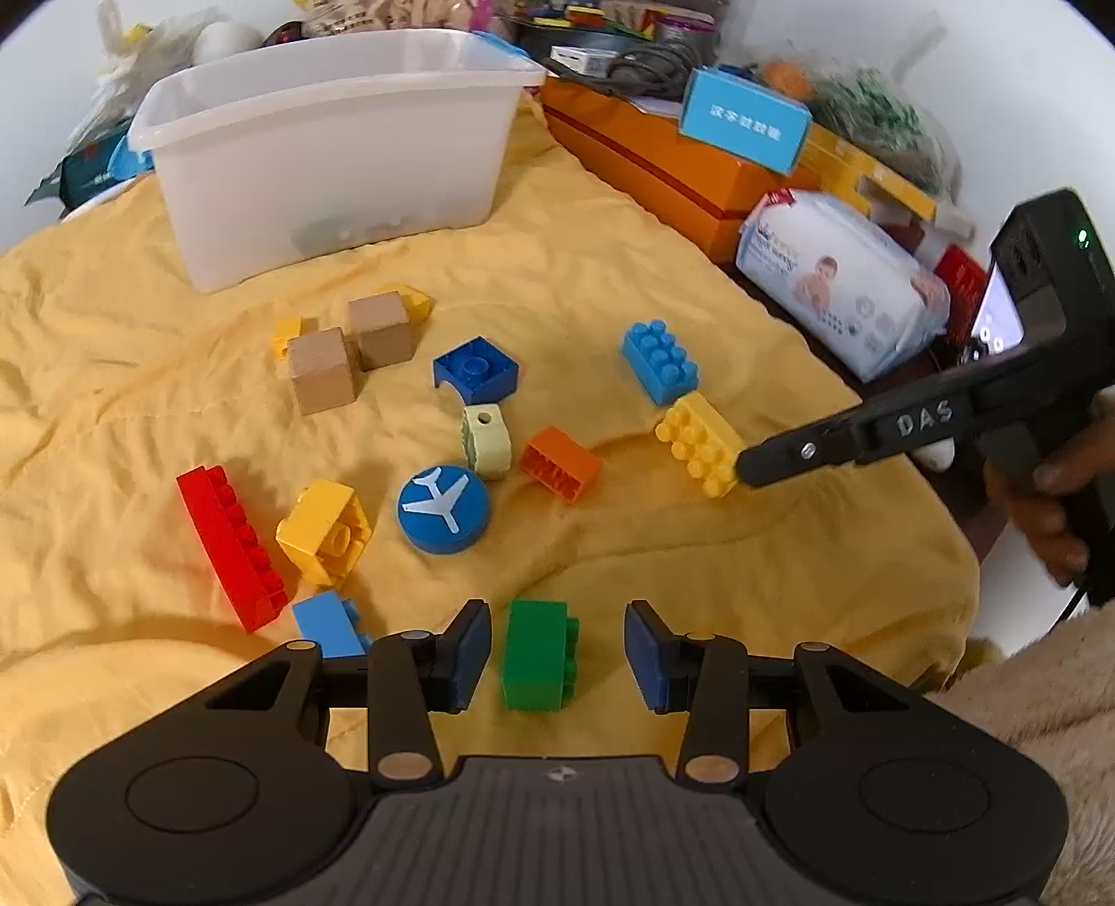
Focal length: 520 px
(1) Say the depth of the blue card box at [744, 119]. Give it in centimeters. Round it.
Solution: It's 30 centimeters away.
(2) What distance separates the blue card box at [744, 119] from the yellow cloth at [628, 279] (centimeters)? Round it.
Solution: Close to 17 centimeters.
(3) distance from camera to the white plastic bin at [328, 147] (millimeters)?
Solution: 241 millimeters or so.
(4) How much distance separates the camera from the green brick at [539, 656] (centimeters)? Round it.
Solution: I'd estimate 16 centimeters.
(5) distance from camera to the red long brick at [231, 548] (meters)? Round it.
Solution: About 0.17 meters.
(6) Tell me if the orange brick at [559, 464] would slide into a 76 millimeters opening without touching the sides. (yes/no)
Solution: Yes
